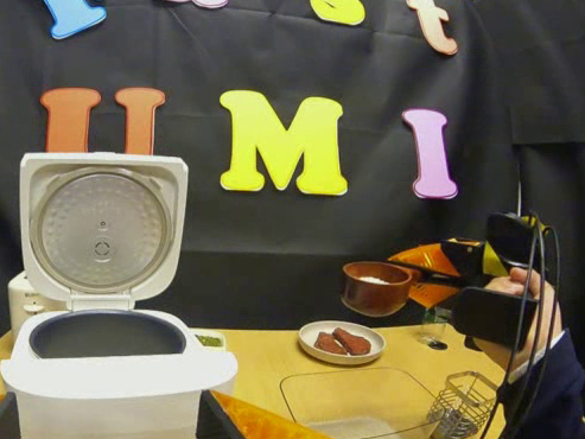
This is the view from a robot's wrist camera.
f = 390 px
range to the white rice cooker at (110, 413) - 0.238 m
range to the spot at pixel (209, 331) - 0.792 m
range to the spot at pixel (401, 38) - 1.078 m
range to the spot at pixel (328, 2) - 1.027 m
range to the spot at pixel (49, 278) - 0.440 m
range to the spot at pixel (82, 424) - 0.227 m
